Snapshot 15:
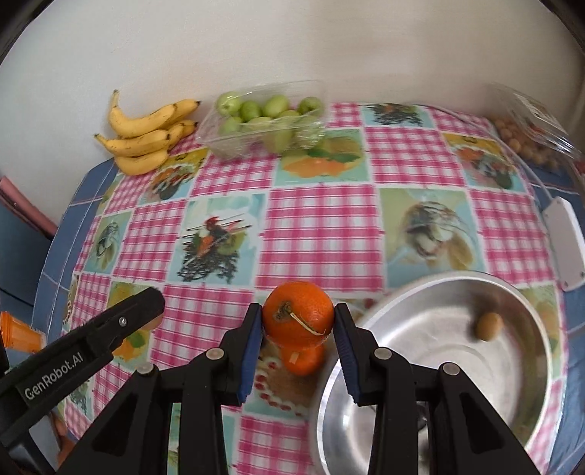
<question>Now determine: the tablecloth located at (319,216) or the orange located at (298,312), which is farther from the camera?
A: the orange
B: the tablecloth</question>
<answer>B</answer>
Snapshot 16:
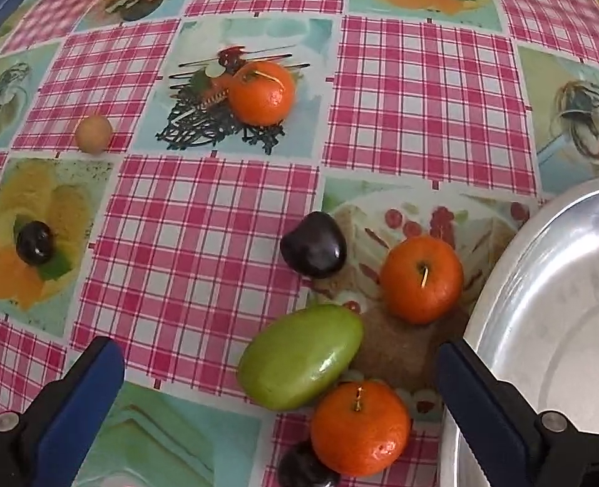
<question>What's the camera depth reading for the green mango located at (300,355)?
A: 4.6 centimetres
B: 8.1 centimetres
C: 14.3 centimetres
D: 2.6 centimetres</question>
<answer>C</answer>
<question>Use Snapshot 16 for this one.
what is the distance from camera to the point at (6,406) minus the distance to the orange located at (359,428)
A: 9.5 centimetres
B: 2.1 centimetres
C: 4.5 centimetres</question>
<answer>C</answer>
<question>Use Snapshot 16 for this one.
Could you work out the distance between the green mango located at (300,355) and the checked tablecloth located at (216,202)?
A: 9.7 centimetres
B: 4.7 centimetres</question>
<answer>A</answer>
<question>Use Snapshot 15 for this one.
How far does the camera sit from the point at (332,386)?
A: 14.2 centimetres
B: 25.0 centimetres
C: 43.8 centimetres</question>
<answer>A</answer>
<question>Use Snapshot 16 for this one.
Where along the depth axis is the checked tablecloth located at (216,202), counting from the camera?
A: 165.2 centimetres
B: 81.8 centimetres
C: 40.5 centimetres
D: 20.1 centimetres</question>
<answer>D</answer>
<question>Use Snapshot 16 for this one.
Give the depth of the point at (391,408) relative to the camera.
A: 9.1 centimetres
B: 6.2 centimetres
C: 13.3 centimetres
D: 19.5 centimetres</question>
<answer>C</answer>
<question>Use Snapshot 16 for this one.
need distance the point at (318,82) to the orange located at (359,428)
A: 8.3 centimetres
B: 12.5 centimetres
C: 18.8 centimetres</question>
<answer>C</answer>
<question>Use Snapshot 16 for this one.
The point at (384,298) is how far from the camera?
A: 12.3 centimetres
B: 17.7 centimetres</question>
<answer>B</answer>
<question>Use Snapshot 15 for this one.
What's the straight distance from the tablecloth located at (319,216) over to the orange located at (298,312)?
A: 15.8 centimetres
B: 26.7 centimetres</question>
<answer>A</answer>
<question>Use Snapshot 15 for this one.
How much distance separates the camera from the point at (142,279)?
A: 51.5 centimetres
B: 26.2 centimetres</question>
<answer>B</answer>
